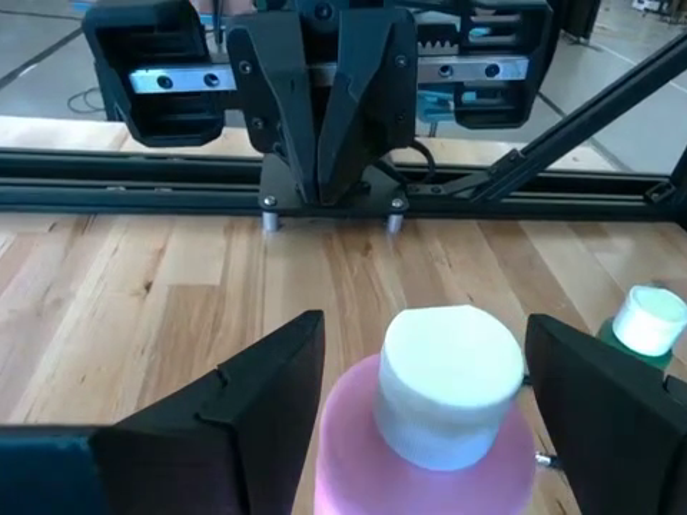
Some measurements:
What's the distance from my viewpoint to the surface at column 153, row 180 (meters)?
0.428 m.
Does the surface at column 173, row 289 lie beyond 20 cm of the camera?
Yes.
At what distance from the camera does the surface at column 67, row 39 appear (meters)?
3.642 m.
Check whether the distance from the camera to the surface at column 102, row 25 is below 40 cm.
Yes.
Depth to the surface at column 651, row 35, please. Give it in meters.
4.366 m.
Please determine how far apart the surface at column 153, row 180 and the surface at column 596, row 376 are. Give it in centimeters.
42.2 cm.
